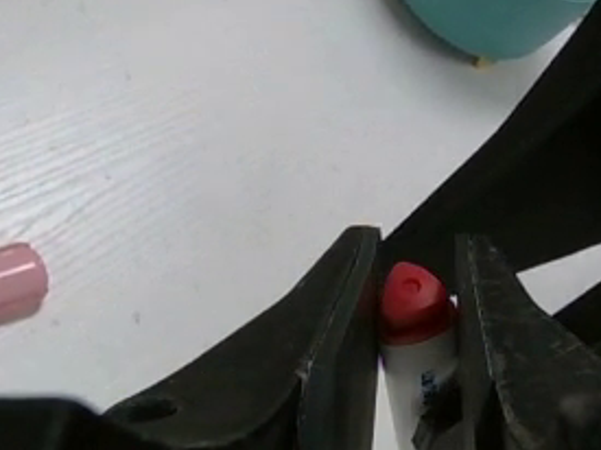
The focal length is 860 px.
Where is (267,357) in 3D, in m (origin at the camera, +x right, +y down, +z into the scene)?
(-0.003, 0.014, 0.093)

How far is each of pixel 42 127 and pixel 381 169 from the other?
18.8cm

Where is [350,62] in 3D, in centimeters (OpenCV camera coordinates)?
(3.2, -10.2, 53.3)

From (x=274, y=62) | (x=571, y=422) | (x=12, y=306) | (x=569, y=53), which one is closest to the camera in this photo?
(x=571, y=422)

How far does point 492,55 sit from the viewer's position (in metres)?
0.564

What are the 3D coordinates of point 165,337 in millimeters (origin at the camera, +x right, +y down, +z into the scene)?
(-60, 50, 410)

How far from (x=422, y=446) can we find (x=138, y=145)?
0.314m

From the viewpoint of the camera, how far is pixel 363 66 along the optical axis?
1.760 ft

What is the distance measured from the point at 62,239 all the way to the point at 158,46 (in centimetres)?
12.4

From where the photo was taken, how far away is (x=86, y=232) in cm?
41.4

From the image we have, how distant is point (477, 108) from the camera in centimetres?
57.0

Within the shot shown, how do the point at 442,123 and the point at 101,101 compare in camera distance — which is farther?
the point at 442,123

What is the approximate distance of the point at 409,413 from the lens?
0.504ft

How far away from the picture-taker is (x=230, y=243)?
17.50 inches

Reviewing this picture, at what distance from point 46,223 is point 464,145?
26.4 cm

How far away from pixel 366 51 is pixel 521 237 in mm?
384

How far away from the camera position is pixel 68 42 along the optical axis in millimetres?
450

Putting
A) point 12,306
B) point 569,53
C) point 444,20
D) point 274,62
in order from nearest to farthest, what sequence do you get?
1. point 569,53
2. point 12,306
3. point 274,62
4. point 444,20

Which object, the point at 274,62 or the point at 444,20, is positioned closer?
the point at 274,62

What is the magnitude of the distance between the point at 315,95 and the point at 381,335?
380mm

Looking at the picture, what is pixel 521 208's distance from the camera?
16.9 centimetres

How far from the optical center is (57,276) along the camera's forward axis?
1.314 feet

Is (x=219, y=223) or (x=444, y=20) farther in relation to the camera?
(x=444, y=20)
